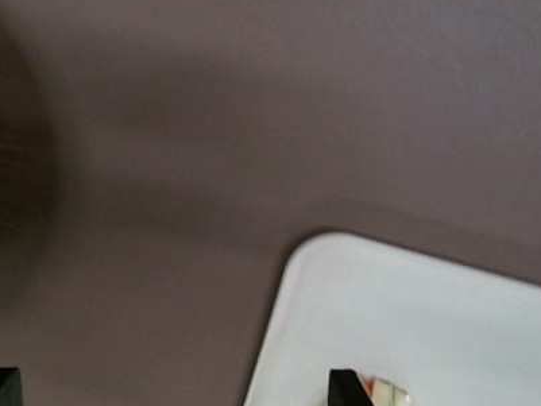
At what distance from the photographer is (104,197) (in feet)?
1.12

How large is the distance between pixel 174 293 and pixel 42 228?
0.338ft

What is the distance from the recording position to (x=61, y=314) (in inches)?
14.60

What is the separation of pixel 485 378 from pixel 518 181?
133 mm

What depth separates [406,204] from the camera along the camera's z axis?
328 millimetres

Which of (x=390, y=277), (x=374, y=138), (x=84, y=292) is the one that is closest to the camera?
(x=374, y=138)

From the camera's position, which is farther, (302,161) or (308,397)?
(308,397)

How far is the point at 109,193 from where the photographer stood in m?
0.34

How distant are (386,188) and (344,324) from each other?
9.5 centimetres

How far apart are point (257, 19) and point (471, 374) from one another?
26.5cm

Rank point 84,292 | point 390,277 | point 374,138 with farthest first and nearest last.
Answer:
point 84,292 → point 390,277 → point 374,138

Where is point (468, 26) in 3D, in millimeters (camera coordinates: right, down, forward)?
(107, -96, 297)

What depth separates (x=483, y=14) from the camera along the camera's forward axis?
29.5 cm

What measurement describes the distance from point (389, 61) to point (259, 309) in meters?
0.18

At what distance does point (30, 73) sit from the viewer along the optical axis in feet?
1.05

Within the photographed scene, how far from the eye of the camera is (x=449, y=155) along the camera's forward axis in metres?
0.32

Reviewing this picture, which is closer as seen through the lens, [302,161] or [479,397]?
[302,161]

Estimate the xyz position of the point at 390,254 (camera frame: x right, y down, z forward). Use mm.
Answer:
(74, 32, 335)

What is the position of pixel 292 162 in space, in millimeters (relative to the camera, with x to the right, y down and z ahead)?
(13, -25, 326)

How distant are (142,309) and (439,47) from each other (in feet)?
0.83

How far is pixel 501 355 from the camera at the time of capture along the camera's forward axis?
1.150 ft

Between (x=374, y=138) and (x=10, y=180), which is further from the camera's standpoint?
(x=10, y=180)

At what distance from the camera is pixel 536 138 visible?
0.31 metres
